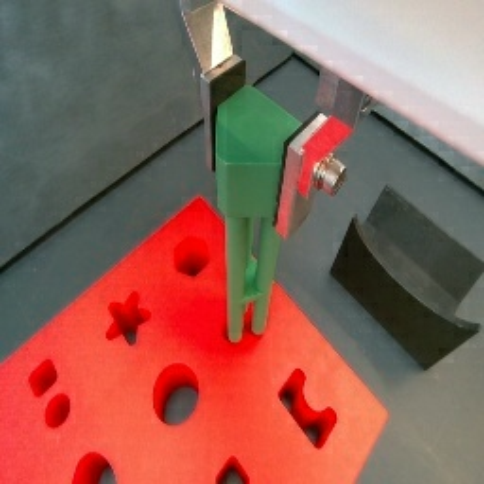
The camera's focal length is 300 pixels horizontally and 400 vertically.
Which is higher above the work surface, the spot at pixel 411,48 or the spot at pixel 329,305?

the spot at pixel 411,48

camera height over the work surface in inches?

approx. 11.2 inches

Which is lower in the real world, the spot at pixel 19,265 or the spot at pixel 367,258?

the spot at pixel 19,265

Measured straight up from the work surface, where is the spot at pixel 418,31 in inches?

approx. 10.0 inches

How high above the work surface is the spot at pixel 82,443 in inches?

approx. 1.9 inches

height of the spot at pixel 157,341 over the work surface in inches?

approx. 2.0 inches

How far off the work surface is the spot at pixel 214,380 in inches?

approx. 1.9 inches

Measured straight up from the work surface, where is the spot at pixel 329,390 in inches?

approx. 1.9 inches

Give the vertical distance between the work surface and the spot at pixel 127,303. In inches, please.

approx. 1.8 inches

